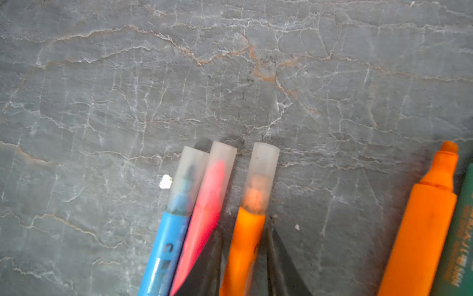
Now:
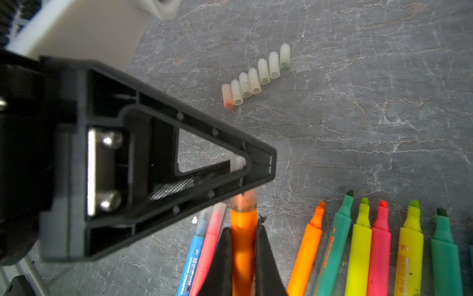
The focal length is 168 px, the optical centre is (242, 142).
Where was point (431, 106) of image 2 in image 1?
out of view
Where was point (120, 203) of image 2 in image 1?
moved
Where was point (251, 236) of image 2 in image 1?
moved
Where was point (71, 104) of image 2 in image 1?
moved
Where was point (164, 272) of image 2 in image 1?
[99, 285]
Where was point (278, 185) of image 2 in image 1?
[346, 114]
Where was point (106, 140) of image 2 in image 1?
out of view
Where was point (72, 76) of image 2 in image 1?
moved
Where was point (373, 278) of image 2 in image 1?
out of view
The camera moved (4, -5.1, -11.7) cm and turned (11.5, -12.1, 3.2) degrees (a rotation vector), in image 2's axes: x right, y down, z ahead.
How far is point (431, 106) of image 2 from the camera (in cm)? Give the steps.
Same point in image 1: out of view, so can't triangulate
Estimated depth ≈ 18.0 cm
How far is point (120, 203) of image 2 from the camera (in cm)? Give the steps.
Same point in image 1: it moved, so can't triangulate
Estimated depth ≈ 6.7 cm
